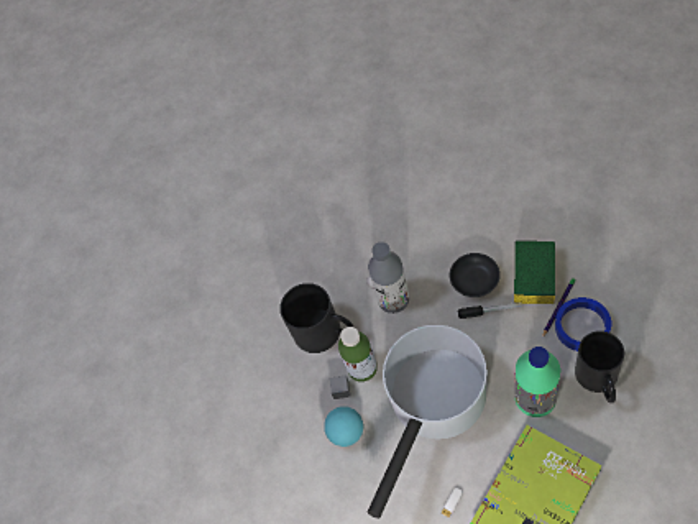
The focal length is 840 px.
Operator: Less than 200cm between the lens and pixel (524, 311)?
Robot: yes
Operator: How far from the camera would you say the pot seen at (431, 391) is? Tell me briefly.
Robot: About 146cm.
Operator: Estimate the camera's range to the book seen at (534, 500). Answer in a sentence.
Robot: The book seen at (534, 500) sits about 132cm away.
